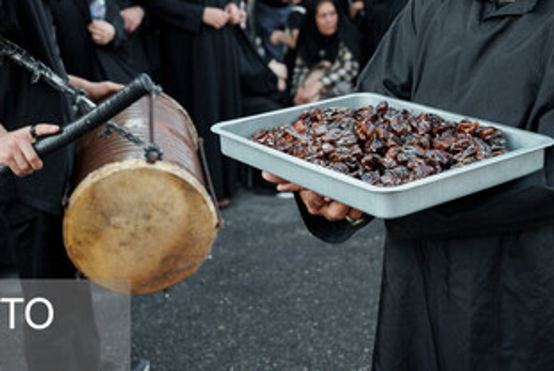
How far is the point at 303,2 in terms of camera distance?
7.17m

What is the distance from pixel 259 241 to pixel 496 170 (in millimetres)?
3785

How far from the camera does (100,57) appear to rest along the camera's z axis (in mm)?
5291

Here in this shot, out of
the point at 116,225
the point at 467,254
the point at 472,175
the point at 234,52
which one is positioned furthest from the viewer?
the point at 234,52

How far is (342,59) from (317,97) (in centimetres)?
38

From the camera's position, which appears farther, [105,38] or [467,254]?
[105,38]

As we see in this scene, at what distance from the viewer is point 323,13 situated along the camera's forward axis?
669 centimetres

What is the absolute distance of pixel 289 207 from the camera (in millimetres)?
6109

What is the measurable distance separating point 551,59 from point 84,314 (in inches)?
81.5

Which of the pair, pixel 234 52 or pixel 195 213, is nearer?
pixel 195 213

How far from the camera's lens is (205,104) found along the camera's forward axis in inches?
248

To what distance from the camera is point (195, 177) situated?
3041 millimetres

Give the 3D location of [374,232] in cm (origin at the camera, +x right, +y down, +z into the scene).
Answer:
(63, 30, 556)

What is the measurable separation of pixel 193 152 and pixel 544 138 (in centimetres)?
175

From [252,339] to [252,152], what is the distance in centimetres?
235

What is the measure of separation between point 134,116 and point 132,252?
558 millimetres

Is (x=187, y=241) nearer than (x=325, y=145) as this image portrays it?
No

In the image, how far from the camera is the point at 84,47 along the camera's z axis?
5046 millimetres

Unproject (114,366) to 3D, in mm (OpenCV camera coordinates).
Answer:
(-707, 784, 3860)

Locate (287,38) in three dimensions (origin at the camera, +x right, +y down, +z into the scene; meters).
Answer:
(0.09, -1.31, 7.57)

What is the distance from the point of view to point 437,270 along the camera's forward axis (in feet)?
6.88

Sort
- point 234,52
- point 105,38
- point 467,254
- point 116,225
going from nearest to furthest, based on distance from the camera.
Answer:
point 467,254 < point 116,225 < point 105,38 < point 234,52

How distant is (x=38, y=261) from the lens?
10.0 feet
